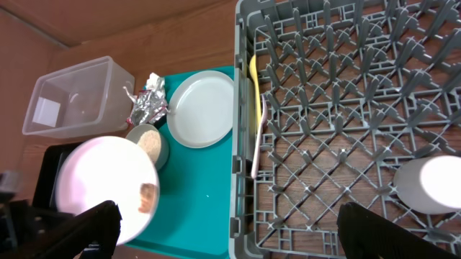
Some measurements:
So is the teal tray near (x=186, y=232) left of the fingers, or right of them?
Left.

how far do I still have to push forward to be even with the teal tray
Around 274 mm.

Before grasping, in my camera's picture, do I need to go up or down to point straight at the teal tray?
Down.

